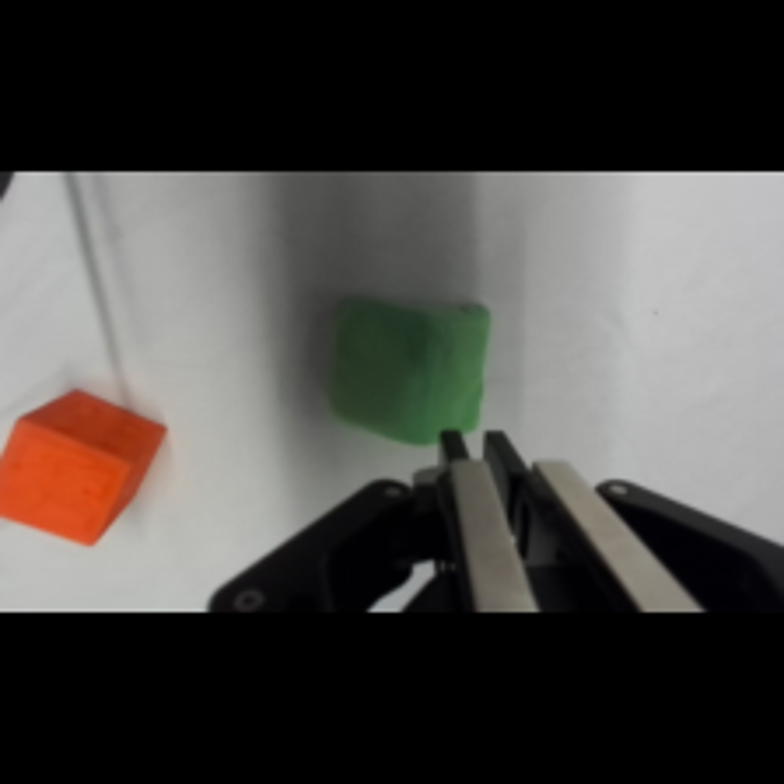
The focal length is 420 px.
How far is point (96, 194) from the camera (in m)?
0.222
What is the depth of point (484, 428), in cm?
29.4
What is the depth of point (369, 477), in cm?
29.0
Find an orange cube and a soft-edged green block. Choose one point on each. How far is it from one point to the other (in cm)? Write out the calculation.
Orange cube: pixel (68, 467), depth ~ 21.1 cm
Soft-edged green block: pixel (400, 372), depth ~ 23.0 cm
Gap across the image ~ 17.3 cm
Depth gap = 23.0 - 21.1 = 1.9 cm
Total distance = sqrt(gap across the image**2 + depth gap**2) = sqrt(17.3**2 + 1.9**2) = 17.4 cm
